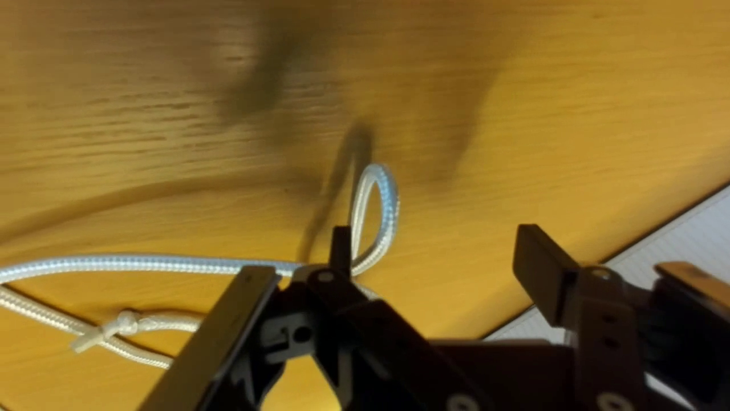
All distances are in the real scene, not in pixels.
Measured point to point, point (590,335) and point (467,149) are 10.8 centimetres apart.
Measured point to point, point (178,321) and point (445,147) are 15.3 centimetres apart.
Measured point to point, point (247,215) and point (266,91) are 5.7 centimetres apart.
